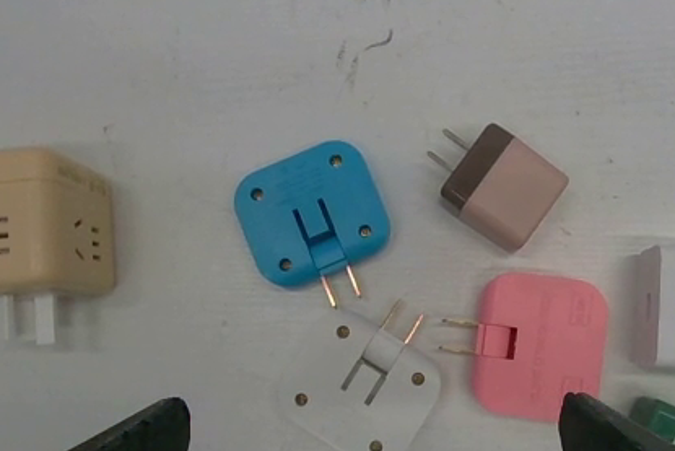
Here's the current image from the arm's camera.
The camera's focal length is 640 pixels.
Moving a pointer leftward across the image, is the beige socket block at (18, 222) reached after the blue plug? yes
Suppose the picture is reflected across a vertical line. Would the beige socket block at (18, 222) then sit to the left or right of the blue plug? right
